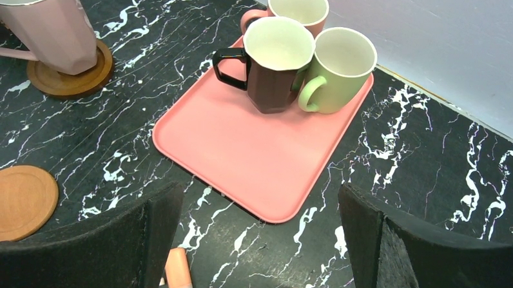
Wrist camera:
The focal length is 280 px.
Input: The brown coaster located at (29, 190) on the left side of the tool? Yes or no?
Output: yes
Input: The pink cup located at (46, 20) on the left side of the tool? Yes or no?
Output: yes
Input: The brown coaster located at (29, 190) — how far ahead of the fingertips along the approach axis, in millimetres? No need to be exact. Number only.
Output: 98
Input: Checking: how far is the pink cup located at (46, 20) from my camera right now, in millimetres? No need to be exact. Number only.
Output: 303
